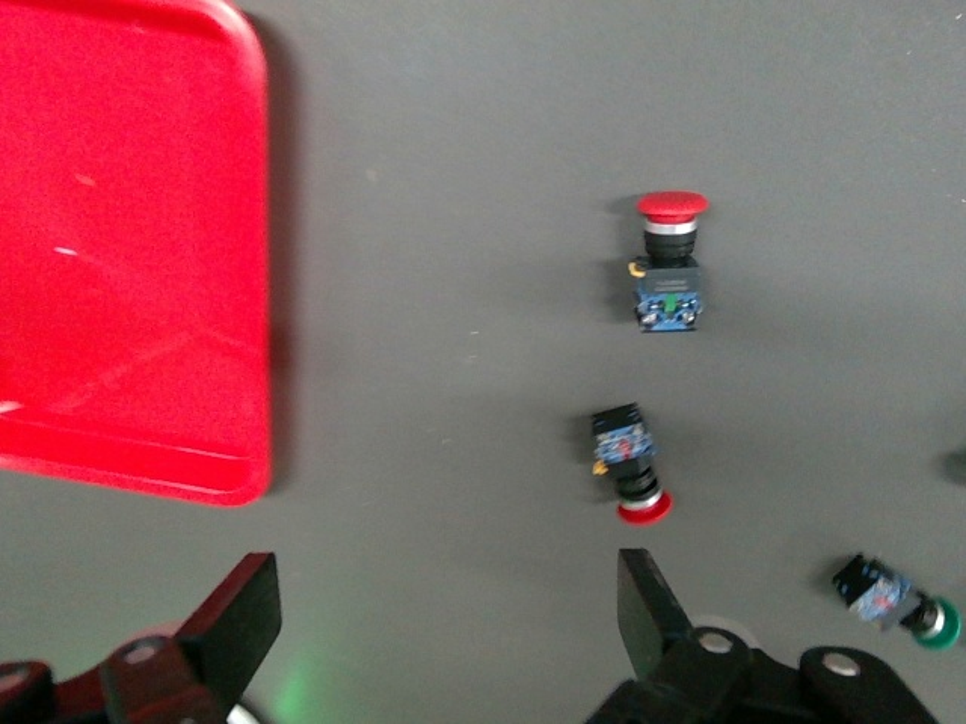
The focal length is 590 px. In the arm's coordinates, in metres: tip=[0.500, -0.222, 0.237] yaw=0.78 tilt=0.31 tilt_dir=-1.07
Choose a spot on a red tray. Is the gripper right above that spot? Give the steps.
Red tray: pixel (136, 240)
Going straight down, the gripper lands at: (502, 324)
Offset right in the picture ~ -0.239 m
Offset up in the picture ~ 0.059 m
Picture right, in the arm's axes = (cos(yaw), sin(yaw)) = (cos(0.78), sin(0.78)) = (0.711, 0.703)
Picture up, in the arm's axes = (-sin(yaw), cos(yaw)) = (-0.703, 0.711)
Move = offset right * picture right + offset up * picture up = -0.239 * (0.711, 0.703) + 0.059 * (-0.703, 0.711) = (-0.211, -0.126) m
Target = tip + move = (0.500, -0.222) + (-0.211, -0.126) = (0.289, -0.348) m
Distance to move = sqrt((-0.211)**2 + (-0.126)**2) = 0.246 m
Lined up (within 0.02 m)? 0.246 >= 0.02, so no
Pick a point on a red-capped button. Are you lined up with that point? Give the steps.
Red-capped button: pixel (666, 207)
Going straight down, the gripper lands at: (502, 324)
Offset right in the picture ~ 0.093 m
Offset up in the picture ~ 0.078 m
Picture right, in the arm's axes = (cos(yaw), sin(yaw)) = (cos(0.78), sin(0.78)) = (0.711, 0.703)
Picture up, in the arm's axes = (-sin(yaw), cos(yaw)) = (-0.703, 0.711)
Move = offset right * picture right + offset up * picture up = 0.093 * (0.711, 0.703) + 0.078 * (-0.703, 0.711) = (0.011, 0.121) m
Target = tip + move = (0.500, -0.222) + (0.011, 0.121) = (0.511, -0.101) m
Distance to move = sqrt(0.011**2 + 0.121**2) = 0.121 m
Lined up (within 0.02 m)? 0.121 >= 0.02, so no
